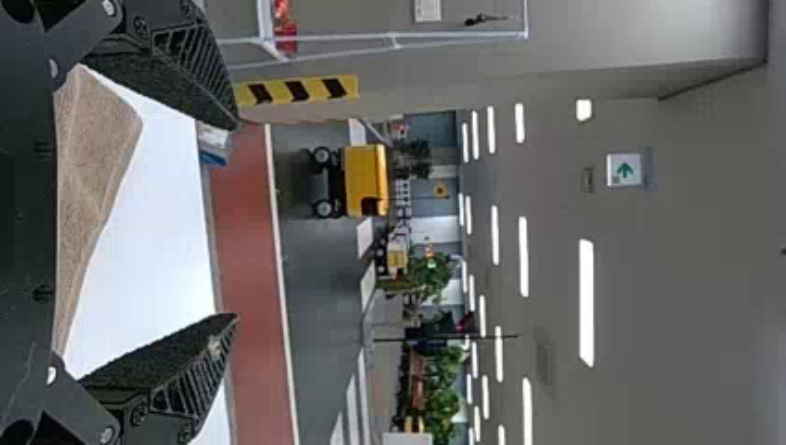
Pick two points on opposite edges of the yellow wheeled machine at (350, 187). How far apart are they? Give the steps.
Physical size ≈ 69.5 cm
Opposite edges: (350, 147), (350, 216)
Size in the image = 216 − 147 = 69 px
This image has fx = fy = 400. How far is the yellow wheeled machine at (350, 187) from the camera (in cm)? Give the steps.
Depth = focal length × physical size / size in the image = 400 × 69.5 / 69 = 402.9 cm
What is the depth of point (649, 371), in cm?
294.6
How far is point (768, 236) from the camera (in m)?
1.873
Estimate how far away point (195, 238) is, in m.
0.508
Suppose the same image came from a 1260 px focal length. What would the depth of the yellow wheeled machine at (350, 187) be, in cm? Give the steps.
Depth = focal length × physical size / size in the image = 1260 × 69.5 / 69 = 1269.1 cm
